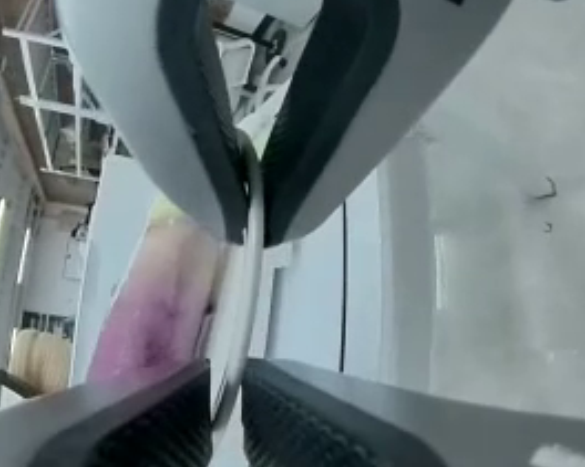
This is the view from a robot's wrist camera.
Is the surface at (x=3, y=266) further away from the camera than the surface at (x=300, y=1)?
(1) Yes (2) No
1

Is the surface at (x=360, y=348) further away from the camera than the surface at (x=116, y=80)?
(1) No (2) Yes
2

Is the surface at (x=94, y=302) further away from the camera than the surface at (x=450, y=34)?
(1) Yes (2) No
1

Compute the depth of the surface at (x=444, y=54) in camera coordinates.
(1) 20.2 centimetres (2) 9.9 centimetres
2

